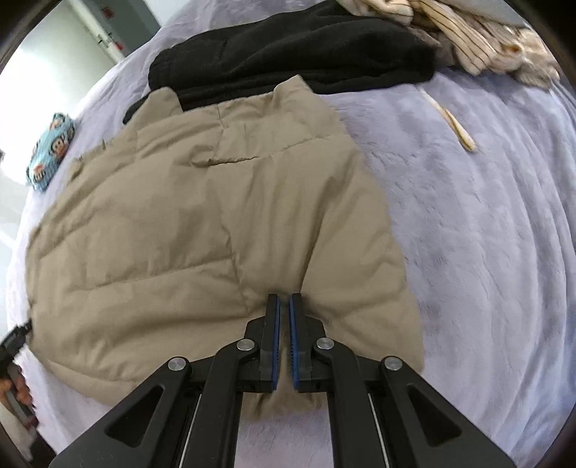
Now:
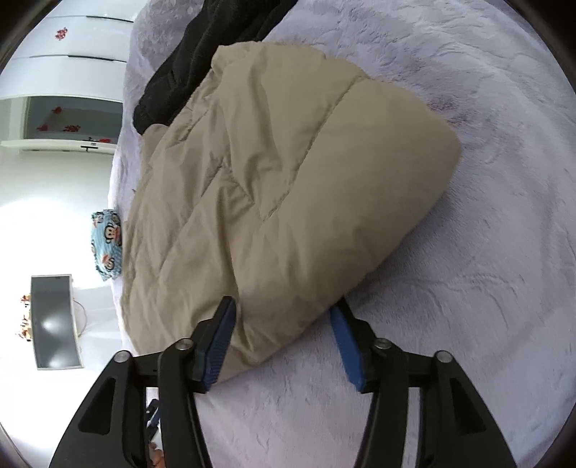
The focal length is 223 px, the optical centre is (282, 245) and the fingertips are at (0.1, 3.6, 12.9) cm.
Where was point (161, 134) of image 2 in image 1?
[168, 108]
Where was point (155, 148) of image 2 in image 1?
[155, 122]
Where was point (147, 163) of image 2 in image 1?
[136, 130]
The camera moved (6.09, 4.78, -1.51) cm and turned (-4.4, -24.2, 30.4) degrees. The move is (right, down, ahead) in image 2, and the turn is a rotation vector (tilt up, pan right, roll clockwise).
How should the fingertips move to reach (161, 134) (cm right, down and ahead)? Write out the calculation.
Match in image 1: (168, 108)
Lens distortion: large, but it mostly cancels out here
Corrected for the turn = (168, 108) rotated by (4.4, 24.2, -30.4) degrees = (216, 154)
Disparity in x = 216 - 161 = 55 px
Pixels from centre = 216 - 282 = -66 px
Depth = (focal length × move right - pixels from centre × move ahead) / disparity = (223 × 6.09 - (-66) × (-1.51)) / 55 = (1358.07 - 99.66) / 55 = 1258.41 / 55 = 22.9 cm
Right of the camera ≈ -15.7 cm
Down from the camera ≈ -14.3 cm
Offset = (right, down, depth) - fingertips = (-15.7, -14.3, 22.9) - (0.1, 3.6, 12.9) = (-15.8, -17.9, 10.0) cm
Between the fingers? no
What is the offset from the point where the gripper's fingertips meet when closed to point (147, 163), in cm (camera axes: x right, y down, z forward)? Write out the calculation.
Match in image 1: (136, 130)
Lens distortion: too large to triangulate
Estimated depth ≈ 23.0 cm
Right of the camera ≈ -17.1 cm
Down from the camera ≈ -10.4 cm
Offset = (right, down, depth) - fingertips = (-17.1, -10.4, 23.0) - (0.1, 3.6, 12.9) = (-17.2, -14.0, 10.1) cm
Between the fingers? no
